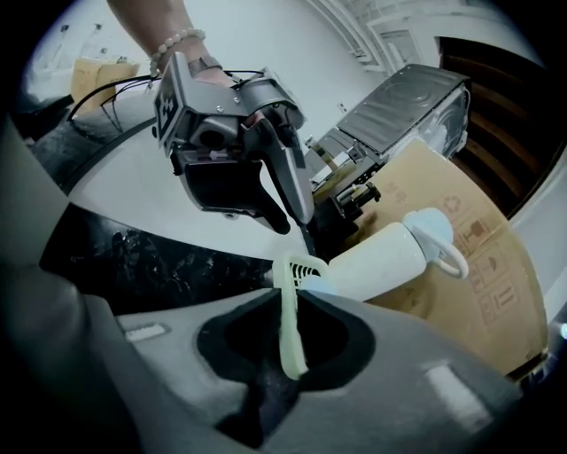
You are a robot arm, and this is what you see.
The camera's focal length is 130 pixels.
- the spot at [312, 122]/the spot at [215, 133] farther from lens: the spot at [312, 122]
- camera proximity the spot at [167, 194] vs the spot at [345, 147]: the spot at [167, 194]
- distance from camera to the spot at [299, 219]: 0.133 m
- depth reading for the spot at [240, 139]: 0.121 m
- the spot at [303, 99] z-depth: 1.761 m
- the spot at [167, 194] to the spot at [240, 139] straight line: 0.111 m
